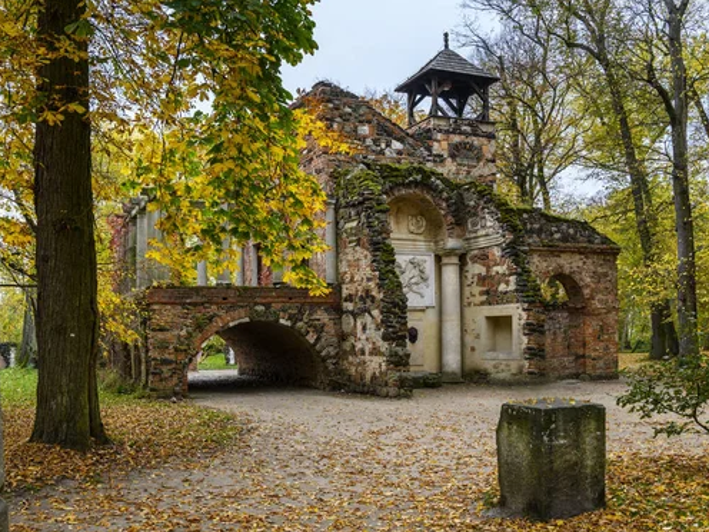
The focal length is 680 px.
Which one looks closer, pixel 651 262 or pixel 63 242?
pixel 63 242

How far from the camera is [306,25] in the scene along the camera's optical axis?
21.9 ft

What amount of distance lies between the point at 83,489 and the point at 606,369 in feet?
51.3

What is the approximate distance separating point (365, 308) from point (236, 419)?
4.70m

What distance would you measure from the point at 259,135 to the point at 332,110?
11.6 meters

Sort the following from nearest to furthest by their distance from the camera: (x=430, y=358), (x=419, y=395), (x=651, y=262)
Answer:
(x=419, y=395), (x=430, y=358), (x=651, y=262)

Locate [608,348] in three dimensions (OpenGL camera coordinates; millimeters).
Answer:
(6914, -2243, -18867)

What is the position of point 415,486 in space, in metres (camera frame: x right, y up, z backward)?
(0.60, -2.19, -6.80)

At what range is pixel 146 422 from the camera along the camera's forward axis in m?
10.4

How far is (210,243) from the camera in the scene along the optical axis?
826 centimetres

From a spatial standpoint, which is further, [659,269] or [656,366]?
[659,269]

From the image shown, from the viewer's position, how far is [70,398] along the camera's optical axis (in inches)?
290

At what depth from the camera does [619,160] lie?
23.5m

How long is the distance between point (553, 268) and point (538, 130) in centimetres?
847

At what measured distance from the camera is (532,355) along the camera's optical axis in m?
16.0

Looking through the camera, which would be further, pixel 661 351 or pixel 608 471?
pixel 661 351

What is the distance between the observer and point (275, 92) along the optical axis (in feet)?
21.5

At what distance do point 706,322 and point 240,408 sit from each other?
1669 cm

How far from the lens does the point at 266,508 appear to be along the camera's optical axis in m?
5.93

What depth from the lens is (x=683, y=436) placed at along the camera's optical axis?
9.23 metres

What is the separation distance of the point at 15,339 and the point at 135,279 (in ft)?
95.1

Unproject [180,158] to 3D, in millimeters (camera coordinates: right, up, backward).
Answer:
(-2034, 1264, -7969)

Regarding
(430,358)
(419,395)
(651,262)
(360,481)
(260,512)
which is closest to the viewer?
(260,512)
